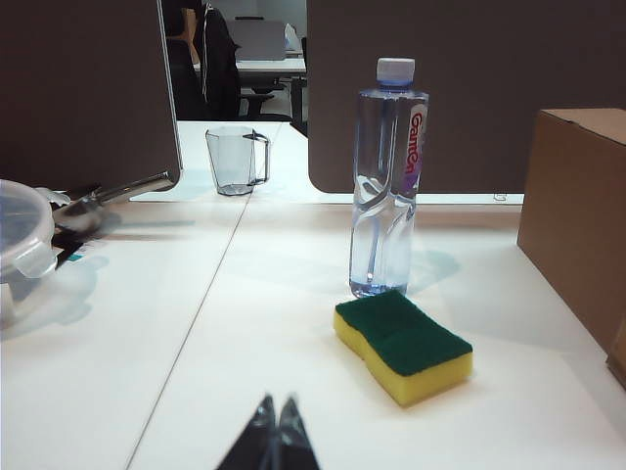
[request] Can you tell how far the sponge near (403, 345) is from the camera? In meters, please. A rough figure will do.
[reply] 0.35 m
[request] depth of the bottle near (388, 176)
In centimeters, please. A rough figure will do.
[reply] 40 cm
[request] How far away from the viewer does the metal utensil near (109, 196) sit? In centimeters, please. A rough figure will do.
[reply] 60 cm
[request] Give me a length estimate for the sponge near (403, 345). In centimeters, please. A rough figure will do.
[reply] 10 cm
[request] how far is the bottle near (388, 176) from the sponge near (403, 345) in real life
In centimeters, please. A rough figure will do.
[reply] 15 cm
